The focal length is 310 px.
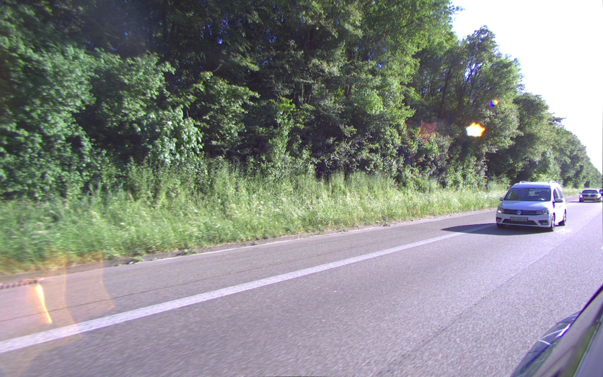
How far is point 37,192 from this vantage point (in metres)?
8.59

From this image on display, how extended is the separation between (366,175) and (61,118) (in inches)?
563

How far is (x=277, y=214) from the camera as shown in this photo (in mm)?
10611

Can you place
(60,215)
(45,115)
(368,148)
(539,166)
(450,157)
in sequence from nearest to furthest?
1. (60,215)
2. (45,115)
3. (368,148)
4. (450,157)
5. (539,166)

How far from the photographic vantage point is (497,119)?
2882 centimetres

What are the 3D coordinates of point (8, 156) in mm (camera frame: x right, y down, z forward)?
(-7769, -725, 8389)

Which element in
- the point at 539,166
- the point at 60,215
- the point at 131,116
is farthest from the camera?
the point at 539,166

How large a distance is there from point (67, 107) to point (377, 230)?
11.6 m

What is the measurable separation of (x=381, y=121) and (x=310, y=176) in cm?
702

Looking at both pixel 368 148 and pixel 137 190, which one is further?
pixel 368 148

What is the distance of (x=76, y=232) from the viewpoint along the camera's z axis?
21.7 ft

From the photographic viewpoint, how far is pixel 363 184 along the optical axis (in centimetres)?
1760

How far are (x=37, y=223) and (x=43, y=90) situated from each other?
12.3 ft

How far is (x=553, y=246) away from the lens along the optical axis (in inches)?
314

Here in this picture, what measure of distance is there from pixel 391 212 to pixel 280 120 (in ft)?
20.9

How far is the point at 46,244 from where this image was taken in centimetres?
587

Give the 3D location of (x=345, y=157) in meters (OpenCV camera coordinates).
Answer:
(2.98, -1.62, 19.32)

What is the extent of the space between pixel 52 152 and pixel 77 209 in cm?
239

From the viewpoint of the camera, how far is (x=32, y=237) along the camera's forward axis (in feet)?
21.2

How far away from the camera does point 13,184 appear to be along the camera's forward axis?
8.31m

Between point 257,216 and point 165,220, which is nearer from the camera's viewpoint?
point 165,220

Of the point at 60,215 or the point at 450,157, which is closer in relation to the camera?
the point at 60,215

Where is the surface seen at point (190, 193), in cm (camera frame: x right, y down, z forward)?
(-384, 28, 1121)
